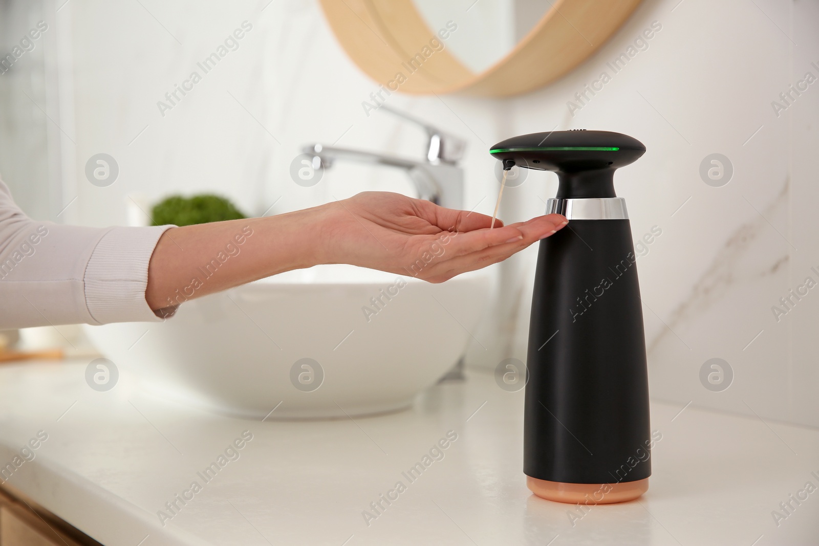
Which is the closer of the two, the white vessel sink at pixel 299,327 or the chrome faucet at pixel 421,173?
The white vessel sink.

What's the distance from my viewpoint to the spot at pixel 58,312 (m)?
Around 0.868 meters.

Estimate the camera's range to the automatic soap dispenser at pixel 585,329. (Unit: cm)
Around 71.9 centimeters.

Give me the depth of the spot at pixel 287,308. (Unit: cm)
Around 93.8 centimeters.

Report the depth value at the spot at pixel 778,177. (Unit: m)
Around 0.912 meters.

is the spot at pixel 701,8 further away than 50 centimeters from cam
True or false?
True.

